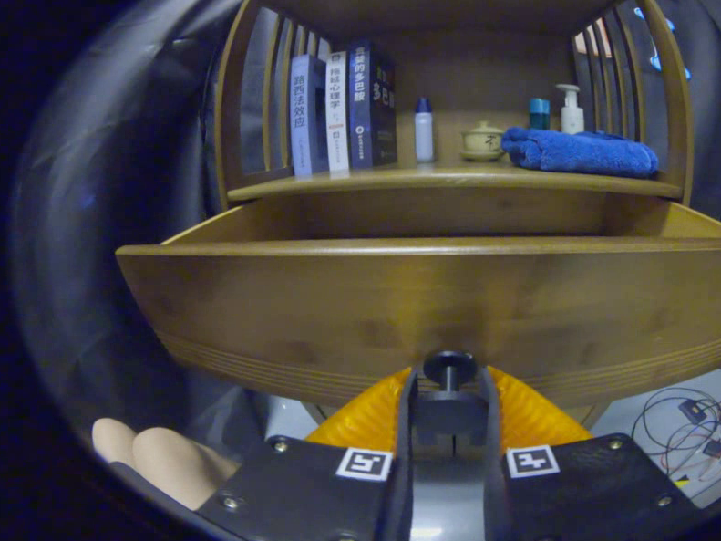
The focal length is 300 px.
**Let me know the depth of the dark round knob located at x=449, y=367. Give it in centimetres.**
Around 13.2 cm

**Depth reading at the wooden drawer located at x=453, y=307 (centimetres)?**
Around 12.6 cm

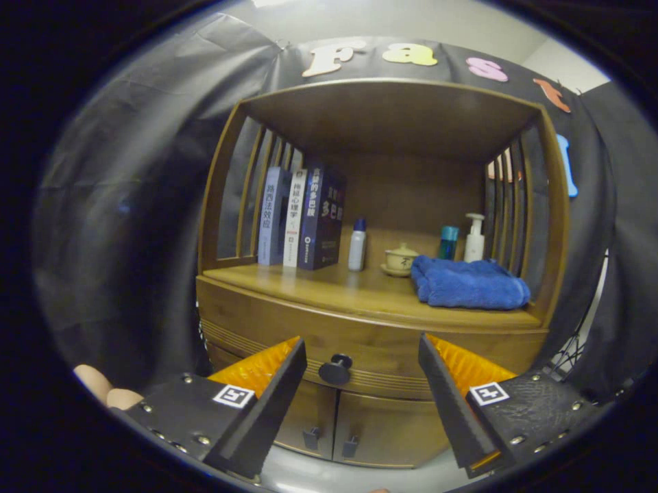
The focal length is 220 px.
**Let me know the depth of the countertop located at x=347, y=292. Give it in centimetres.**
Around 33.2 cm

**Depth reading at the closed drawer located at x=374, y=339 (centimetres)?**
Around 23.4 cm

